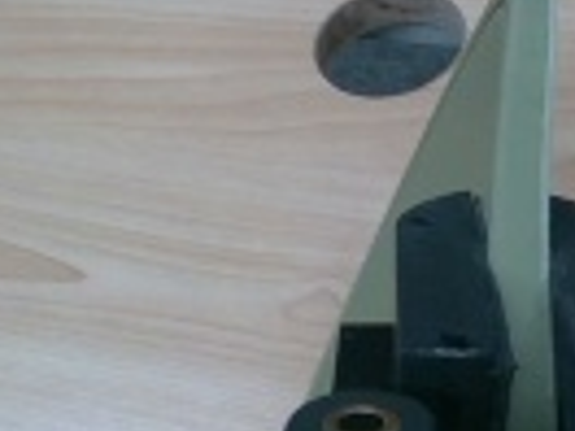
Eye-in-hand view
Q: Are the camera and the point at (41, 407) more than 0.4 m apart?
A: No.
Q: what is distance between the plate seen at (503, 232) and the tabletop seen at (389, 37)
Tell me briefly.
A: Just about 0.240 m.
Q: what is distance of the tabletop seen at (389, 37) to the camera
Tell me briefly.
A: Estimated at 0.327 m.
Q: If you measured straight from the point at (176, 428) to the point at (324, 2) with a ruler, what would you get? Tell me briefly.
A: 0.153 m
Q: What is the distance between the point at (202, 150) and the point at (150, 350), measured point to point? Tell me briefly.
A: Approximately 0.068 m.
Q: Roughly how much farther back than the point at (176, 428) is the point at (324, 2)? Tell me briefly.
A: Roughly 0.075 m.
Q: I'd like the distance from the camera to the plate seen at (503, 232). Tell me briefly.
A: 0.095 m, roughly.
